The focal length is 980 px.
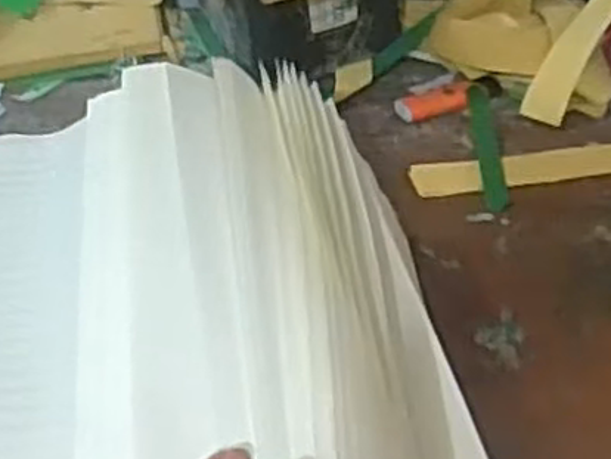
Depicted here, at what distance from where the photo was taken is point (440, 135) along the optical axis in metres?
0.795

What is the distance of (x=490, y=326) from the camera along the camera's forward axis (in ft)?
2.069

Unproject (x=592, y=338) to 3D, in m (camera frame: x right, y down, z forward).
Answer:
(0.164, 0.061, 0.627)

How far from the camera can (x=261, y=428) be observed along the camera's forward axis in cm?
40.6

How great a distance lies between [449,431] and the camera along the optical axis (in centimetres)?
45.3

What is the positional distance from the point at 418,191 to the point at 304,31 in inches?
6.50

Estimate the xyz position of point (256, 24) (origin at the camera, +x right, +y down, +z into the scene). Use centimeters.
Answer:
(-3.9, -16.6, 78.7)

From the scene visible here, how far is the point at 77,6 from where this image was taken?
934mm

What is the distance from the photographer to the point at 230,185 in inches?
20.06

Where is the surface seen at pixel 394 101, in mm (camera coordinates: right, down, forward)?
(72, -107, 828)

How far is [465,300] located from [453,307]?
0.43 inches

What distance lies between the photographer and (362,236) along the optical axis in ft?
1.688

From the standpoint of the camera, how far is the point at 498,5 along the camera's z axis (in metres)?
0.843

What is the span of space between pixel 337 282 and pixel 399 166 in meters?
0.313

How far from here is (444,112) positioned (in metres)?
0.814
